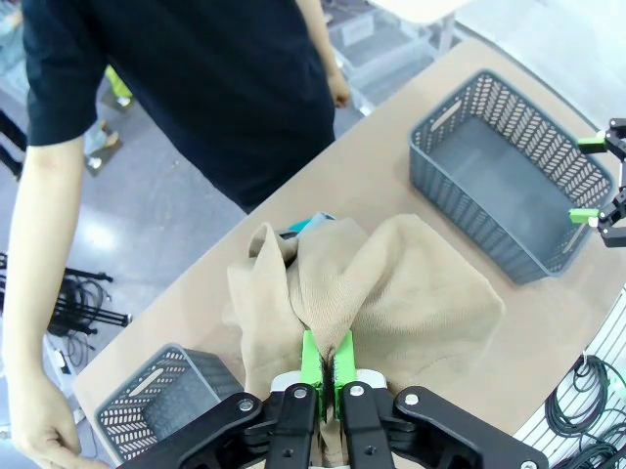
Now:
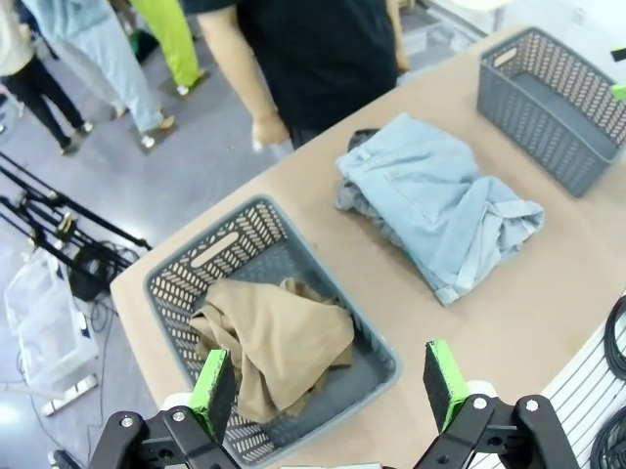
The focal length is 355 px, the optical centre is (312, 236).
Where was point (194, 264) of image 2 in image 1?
[132, 394]
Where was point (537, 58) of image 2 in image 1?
[488, 103]
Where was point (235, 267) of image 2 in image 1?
[171, 381]
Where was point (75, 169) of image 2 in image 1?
hidden
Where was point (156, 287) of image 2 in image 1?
[106, 417]
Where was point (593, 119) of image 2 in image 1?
[551, 176]
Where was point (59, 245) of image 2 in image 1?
hidden
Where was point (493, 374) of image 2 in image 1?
out of view
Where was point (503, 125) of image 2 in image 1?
[438, 203]
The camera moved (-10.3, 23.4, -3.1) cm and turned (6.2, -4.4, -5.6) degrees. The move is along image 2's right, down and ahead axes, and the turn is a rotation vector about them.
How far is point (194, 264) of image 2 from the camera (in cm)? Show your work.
Match in image 1: (132, 394)
Lens distortion: too large to triangulate
Estimated depth ≈ 49.8 cm
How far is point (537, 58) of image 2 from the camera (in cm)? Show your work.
Match in image 1: (488, 103)
Lens distortion: too large to triangulate
Estimated depth ≈ 57.9 cm
